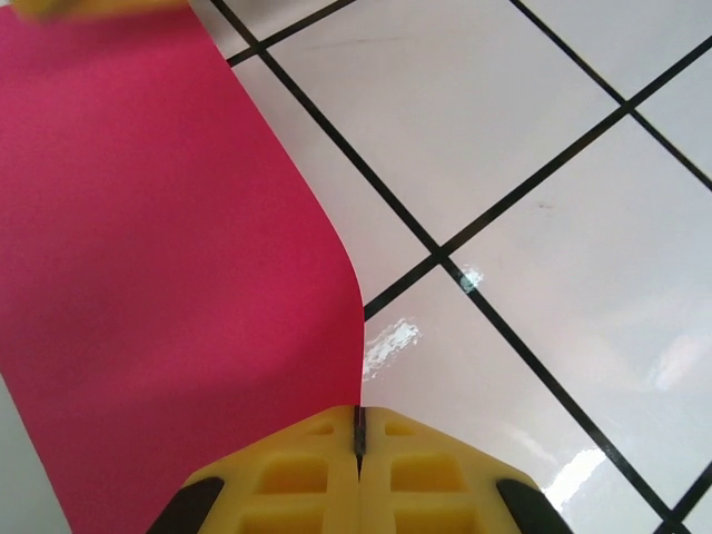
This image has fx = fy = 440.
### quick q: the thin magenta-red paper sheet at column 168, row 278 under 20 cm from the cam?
yes

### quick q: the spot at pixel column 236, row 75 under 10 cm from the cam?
no

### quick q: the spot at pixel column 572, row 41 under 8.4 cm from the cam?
no

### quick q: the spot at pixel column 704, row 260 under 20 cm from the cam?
yes

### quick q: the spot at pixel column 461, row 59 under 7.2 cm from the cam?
no

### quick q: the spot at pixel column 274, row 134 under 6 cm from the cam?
no

